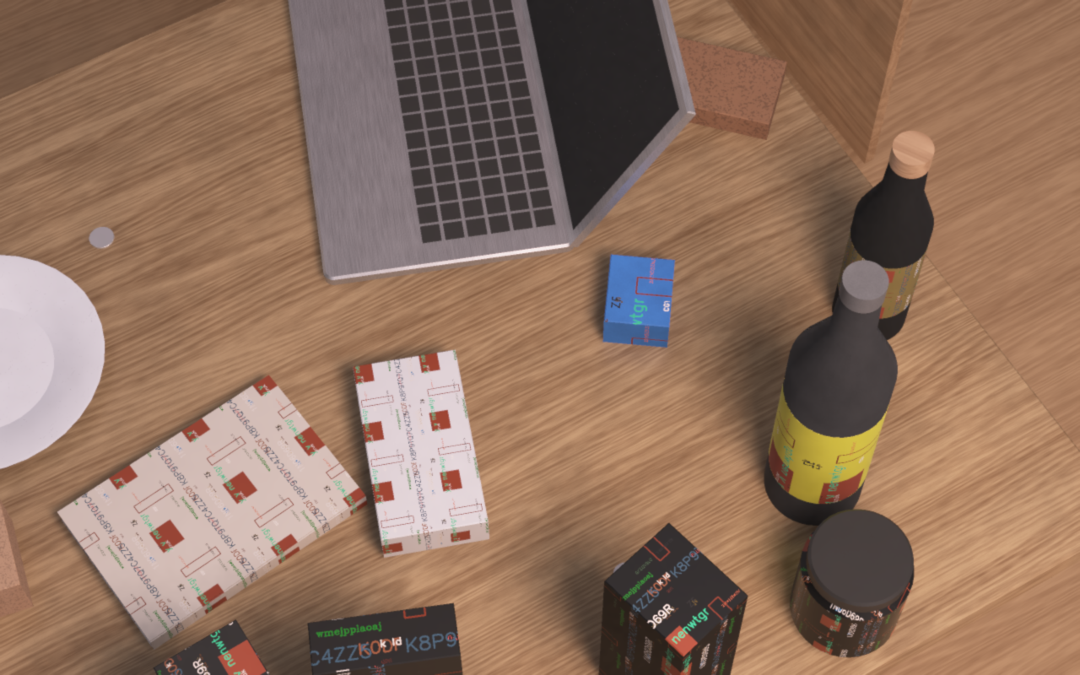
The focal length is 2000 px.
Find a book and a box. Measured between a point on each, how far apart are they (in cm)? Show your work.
Book: at (212, 510), depth ~ 152.6 cm
Box: at (639, 300), depth ~ 159.4 cm
Gap in the image plane ~ 36.6 cm
Depth gap = 159.4 - 152.6 = 6.8 cm
Distance = sqrt(gap in the image plane**2 + depth gap**2) = sqrt(36.6**2 + 6.8**2) = 37.2 cm
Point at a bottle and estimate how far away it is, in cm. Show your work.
Location: (833, 403)
Edges: (784, 376), (887, 408)
Span in the image = sqrt((887 - 784)**2 + (408 - 376)**2) = 108 px
True span ~ 7.4 cm
Distance = focal length * true span / span in the image = 2000 * 7.4 / 108 = 137.0 cm
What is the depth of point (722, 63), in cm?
172.3
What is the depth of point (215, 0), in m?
2.654
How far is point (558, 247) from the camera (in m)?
1.648
